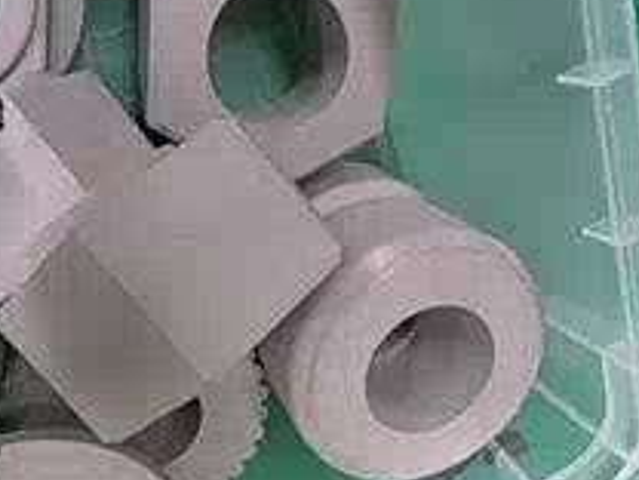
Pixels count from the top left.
distance from camera to the spot at pixel (26, 290)? No need to be exact. about 0.17 m
distance from camera to the spot at pixel (490, 423)? No need to be exact. about 0.25 m
distance from camera to the spot at pixel (29, 170)? No need to be exact. about 0.19 m
distance from camera to the spot at pixel (548, 35)? No need to be exact. about 0.18 m
distance from camera to the spot at pixel (631, 247)? No need to be exact. about 0.19 m
